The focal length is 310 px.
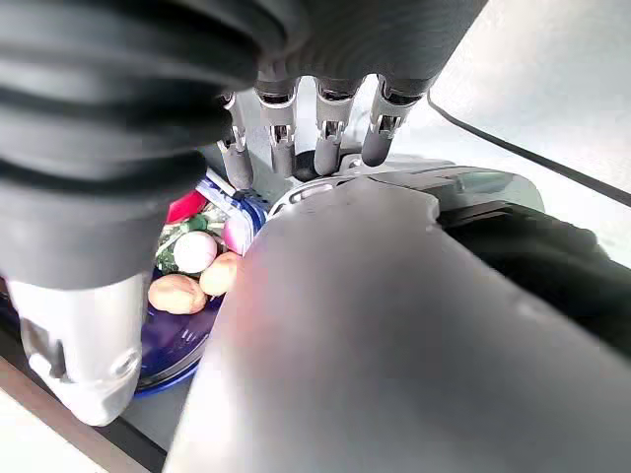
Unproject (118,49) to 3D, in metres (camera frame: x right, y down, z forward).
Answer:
(-0.022, -0.025, 0.039)

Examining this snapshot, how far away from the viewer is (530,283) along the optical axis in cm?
8.8

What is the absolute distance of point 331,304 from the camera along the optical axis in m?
0.085

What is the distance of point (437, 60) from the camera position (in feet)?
0.279

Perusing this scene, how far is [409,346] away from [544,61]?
70.8 centimetres

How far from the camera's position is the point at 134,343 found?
2.94 inches

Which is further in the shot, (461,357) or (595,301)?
(595,301)

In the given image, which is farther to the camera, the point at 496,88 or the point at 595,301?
the point at 496,88

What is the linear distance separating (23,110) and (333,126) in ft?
0.458

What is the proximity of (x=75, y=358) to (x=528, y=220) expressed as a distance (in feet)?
0.446

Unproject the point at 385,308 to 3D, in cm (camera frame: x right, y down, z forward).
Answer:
(2.2, 1.5, 8.1)

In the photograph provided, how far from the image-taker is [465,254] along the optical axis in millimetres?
103

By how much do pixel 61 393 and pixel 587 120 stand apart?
76.4 centimetres

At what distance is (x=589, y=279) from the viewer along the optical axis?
9.6 cm

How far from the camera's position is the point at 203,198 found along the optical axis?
527mm

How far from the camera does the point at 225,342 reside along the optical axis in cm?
8.6

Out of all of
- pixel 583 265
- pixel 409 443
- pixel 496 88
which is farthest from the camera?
pixel 496 88

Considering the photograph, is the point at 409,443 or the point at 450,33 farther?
the point at 450,33

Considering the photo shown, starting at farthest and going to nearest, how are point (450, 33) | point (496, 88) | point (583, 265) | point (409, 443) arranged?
point (496, 88) → point (583, 265) → point (450, 33) → point (409, 443)

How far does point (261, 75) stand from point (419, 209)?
0.079 m

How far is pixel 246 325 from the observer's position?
0.091m

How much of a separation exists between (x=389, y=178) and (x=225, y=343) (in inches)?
5.66

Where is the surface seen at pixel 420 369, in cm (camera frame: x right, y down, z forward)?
(2.5, 2.4, 6.5)
